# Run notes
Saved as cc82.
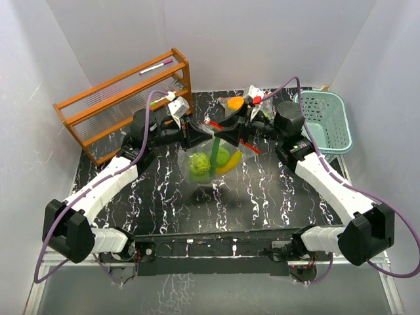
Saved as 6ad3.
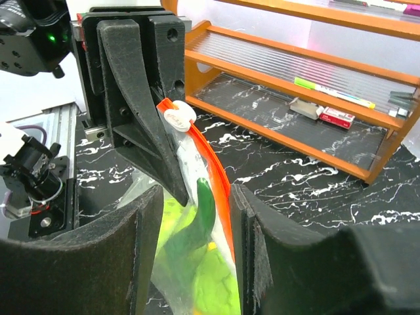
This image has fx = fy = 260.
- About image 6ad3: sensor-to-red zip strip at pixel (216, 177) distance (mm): 162
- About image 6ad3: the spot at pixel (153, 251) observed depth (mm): 126
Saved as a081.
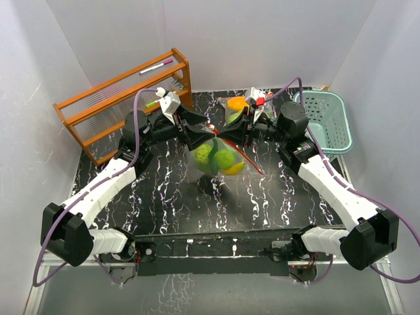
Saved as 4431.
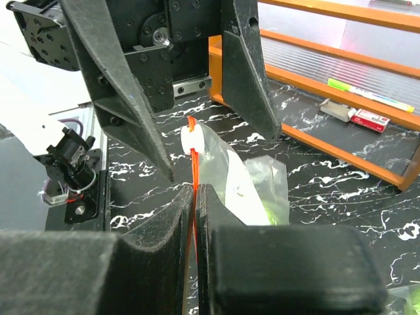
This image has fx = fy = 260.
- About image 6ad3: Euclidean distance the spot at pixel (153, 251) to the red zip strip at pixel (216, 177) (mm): 59
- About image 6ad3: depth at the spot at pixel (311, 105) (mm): 648
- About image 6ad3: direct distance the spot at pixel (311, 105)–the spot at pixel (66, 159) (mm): 614
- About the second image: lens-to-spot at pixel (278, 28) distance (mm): 734
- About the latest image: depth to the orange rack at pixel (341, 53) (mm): 522
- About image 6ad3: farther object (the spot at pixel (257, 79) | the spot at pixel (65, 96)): spot at pixel (65, 96)
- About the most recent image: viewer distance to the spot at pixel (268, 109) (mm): 171
